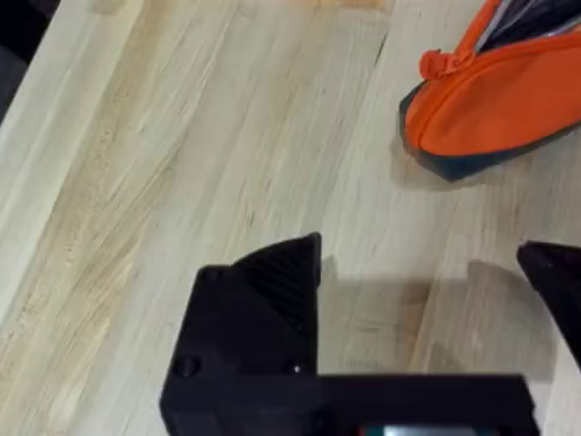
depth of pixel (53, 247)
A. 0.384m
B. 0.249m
A

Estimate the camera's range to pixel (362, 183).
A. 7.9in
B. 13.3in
B

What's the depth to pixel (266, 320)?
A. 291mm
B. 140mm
B

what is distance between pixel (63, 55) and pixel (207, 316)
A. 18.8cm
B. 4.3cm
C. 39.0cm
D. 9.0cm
C

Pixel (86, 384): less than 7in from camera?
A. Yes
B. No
B

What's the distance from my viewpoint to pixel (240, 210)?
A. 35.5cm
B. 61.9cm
A

